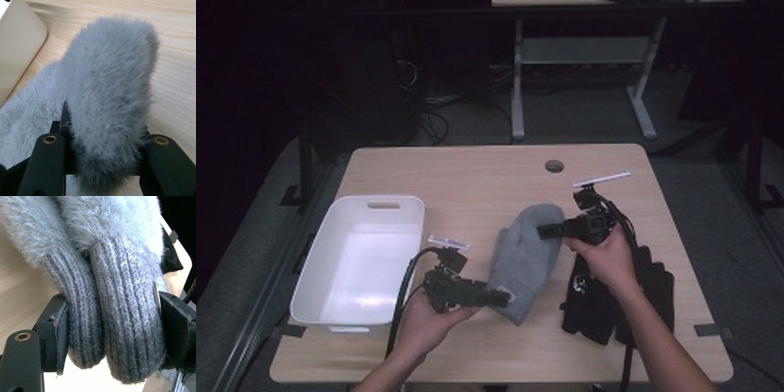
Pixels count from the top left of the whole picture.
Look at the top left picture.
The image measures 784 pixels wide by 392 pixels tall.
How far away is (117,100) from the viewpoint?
0.073 metres

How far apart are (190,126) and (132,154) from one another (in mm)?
136

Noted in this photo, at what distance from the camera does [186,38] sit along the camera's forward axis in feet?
0.717

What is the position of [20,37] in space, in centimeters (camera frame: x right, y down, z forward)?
(-12.9, -10.2, 28.4)

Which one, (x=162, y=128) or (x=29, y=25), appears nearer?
(x=162, y=128)

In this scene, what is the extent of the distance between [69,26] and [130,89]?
28.7cm

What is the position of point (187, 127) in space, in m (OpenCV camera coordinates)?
(0.087, 0.029, 0.185)

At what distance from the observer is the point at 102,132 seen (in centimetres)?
7.1

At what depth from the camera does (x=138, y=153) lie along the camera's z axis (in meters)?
0.072

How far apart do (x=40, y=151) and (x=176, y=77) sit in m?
0.185

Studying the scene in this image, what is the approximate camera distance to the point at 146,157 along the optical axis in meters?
0.069

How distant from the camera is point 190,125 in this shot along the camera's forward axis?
0.184 m

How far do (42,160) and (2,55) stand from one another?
268 millimetres

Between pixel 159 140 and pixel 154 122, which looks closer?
pixel 159 140

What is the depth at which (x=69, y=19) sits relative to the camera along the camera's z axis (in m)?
0.329

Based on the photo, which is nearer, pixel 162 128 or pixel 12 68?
pixel 162 128

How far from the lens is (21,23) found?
0.276 metres
